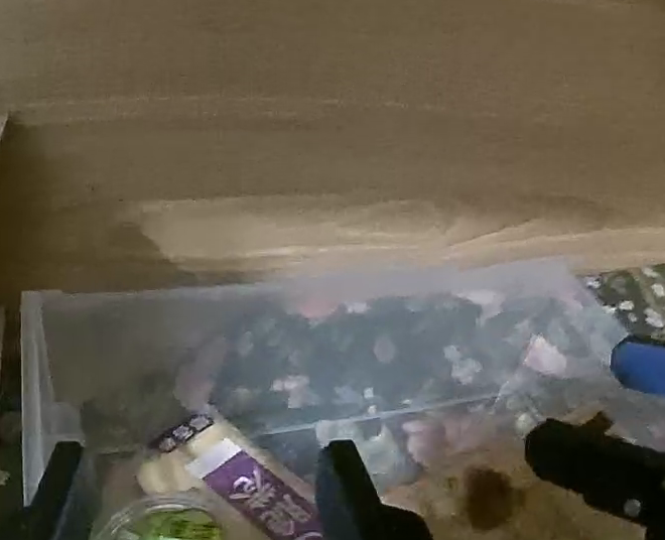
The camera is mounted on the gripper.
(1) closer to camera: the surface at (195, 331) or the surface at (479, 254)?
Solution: the surface at (195, 331)
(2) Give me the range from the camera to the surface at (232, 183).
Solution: approximately 30.7 centimetres
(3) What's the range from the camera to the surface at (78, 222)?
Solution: approximately 28.7 centimetres
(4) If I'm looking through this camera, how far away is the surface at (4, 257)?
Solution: approximately 28.1 centimetres
